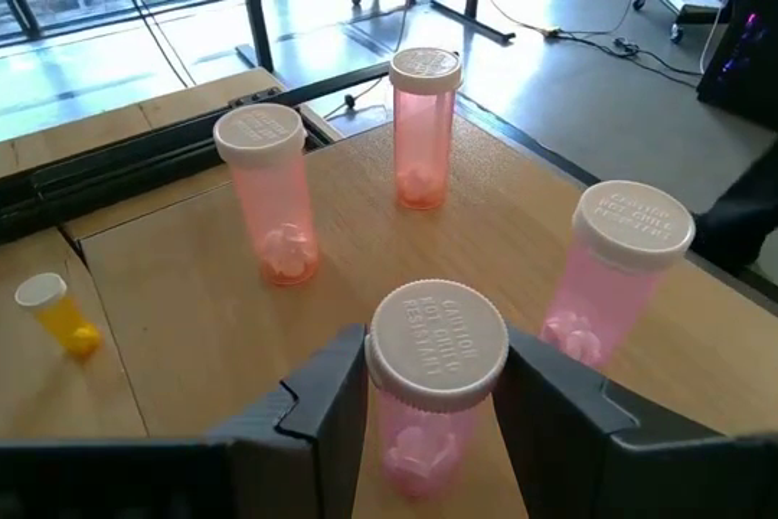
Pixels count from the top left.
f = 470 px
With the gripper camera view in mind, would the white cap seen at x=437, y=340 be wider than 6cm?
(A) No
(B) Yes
(A) No
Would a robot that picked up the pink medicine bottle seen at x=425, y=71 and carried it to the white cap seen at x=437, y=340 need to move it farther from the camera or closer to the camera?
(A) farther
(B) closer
(B) closer
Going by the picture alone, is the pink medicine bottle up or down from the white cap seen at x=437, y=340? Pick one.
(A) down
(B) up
(B) up
